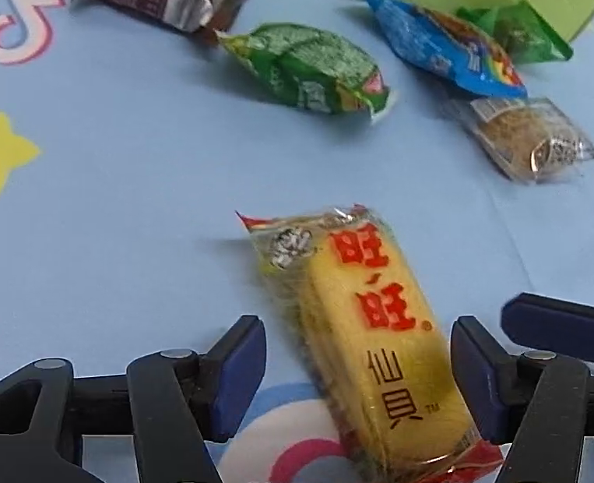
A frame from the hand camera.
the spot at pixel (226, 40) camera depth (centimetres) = 20.9
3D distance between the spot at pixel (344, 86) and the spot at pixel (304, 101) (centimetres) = 2.0
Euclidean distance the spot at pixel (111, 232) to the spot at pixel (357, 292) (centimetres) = 8.2
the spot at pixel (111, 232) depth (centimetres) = 18.2
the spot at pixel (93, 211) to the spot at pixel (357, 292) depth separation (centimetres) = 2.8
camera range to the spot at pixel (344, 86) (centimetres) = 21.3
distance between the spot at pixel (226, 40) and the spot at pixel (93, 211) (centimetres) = 8.1
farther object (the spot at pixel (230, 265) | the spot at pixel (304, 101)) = spot at pixel (304, 101)
